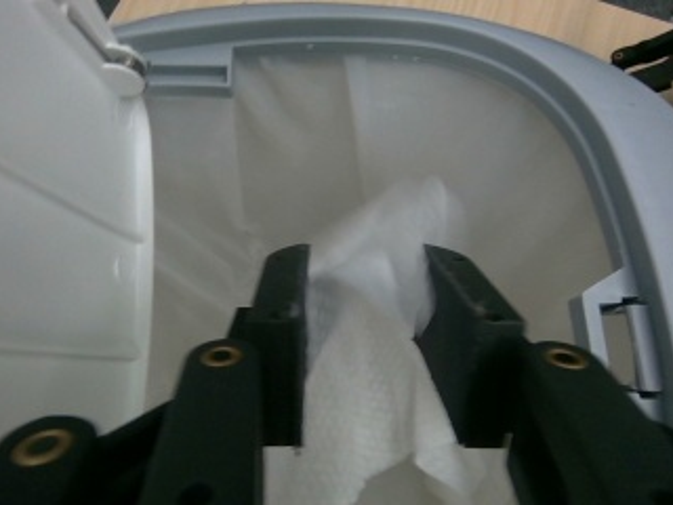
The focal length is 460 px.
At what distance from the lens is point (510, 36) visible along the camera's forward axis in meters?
0.125

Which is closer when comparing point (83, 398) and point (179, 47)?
point (83, 398)

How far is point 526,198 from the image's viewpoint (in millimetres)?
147

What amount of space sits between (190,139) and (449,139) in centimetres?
8.8

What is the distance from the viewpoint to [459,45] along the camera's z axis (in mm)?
128

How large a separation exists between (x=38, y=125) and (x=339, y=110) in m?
0.092

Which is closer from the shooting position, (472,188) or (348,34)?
(348,34)

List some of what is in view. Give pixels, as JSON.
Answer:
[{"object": "crumpled paper towel", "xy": [373, 348]}]

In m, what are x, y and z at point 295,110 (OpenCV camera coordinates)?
(-0.014, -0.049, 0.157)

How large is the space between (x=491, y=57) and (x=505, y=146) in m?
0.029

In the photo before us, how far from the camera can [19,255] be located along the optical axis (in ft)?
0.287

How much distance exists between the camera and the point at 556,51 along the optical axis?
4.95 inches

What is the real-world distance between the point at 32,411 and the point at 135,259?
5.0 cm

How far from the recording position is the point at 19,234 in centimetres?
8.8

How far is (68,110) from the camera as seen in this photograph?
0.103m

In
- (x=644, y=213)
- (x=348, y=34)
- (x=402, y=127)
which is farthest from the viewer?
(x=402, y=127)

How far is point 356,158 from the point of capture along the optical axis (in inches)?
6.89

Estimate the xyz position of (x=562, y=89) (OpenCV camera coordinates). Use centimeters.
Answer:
(6.0, -4.3, 12.2)
